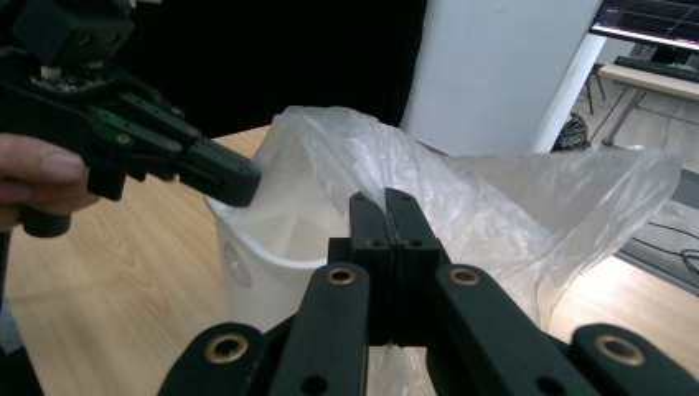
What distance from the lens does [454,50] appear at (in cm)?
177.7

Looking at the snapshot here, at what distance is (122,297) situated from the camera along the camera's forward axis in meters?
0.346

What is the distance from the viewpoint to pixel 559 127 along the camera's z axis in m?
2.168

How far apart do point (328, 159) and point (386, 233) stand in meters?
0.059

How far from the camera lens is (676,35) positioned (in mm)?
1352

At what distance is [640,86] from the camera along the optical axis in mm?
1271

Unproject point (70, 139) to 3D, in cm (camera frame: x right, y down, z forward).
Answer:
(-13.0, -2.7, 16.6)

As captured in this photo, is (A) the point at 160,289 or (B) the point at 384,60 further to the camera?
(B) the point at 384,60

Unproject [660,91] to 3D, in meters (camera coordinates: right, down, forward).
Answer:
(1.091, -0.371, 1.247)

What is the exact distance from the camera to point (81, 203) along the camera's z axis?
0.711 ft

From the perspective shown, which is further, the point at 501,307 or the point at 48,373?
the point at 48,373

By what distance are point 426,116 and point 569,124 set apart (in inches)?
41.61

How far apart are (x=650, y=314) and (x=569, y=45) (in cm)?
145.9

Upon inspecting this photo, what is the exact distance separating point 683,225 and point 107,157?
2482mm

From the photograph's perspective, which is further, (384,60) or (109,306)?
(384,60)

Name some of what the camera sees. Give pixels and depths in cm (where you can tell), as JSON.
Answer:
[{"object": "bin", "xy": [264, 273], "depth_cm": 21.5}, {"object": "film", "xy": [510, 198]}]

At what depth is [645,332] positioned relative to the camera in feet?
1.332

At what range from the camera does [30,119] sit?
16.1 centimetres
